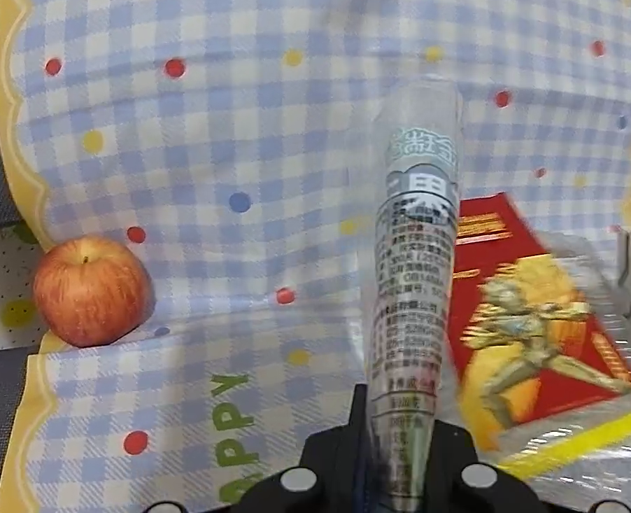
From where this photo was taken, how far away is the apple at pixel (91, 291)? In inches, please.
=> Roughly 9.8 in.
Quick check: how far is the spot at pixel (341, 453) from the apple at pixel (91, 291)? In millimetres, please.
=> Somewhere around 222 mm.
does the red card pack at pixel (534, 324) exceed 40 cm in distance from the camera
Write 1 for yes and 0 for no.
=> 0
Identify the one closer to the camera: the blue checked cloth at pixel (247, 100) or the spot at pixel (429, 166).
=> It's the spot at pixel (429, 166).
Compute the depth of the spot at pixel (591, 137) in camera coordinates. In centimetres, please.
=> It's roughly 34.4 cm from the lens.
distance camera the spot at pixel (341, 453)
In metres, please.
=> Roughly 0.085 m.
